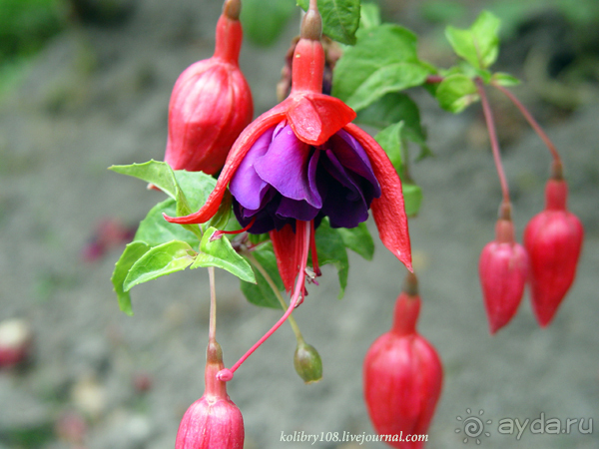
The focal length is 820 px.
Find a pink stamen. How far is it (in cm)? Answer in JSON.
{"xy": [295, 298], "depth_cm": 18.4}
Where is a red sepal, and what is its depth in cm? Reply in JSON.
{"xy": [233, 165], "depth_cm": 18.1}
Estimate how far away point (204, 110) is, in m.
0.209
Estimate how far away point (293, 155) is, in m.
0.181
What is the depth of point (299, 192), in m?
0.180
